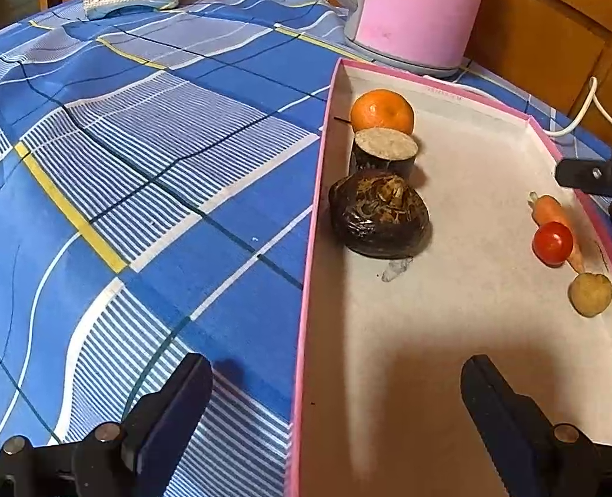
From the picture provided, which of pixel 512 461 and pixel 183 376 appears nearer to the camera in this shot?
pixel 512 461

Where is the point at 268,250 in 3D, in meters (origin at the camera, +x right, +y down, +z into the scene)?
(-0.017, 0.001, 0.164)

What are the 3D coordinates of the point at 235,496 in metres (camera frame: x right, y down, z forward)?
(-0.027, 0.087, 0.104)

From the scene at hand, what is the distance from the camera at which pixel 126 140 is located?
20.8cm

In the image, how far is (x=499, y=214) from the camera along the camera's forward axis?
0.686 ft

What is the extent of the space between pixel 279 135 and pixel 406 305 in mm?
141

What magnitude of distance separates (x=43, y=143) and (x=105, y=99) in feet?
0.243

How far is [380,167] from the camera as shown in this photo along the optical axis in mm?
183

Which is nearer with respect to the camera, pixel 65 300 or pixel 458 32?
pixel 65 300

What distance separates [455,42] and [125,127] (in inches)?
13.42

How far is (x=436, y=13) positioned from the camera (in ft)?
0.974

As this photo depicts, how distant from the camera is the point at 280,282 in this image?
0.154 m

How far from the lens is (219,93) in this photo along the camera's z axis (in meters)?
0.267

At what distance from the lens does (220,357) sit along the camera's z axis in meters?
0.129

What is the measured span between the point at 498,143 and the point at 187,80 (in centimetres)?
27.8

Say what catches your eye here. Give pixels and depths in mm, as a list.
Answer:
- small tan fruit (590, 294): 152 mm
- blue plaid cloth (115, 177): 185 mm
- tomato (552, 243): 175 mm
- dark wrinkled fruit (378, 215): 157 mm
- pink-rimmed tray (456, 318): 154 mm

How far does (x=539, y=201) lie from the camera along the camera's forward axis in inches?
8.15

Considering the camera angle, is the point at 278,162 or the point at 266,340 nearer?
the point at 266,340
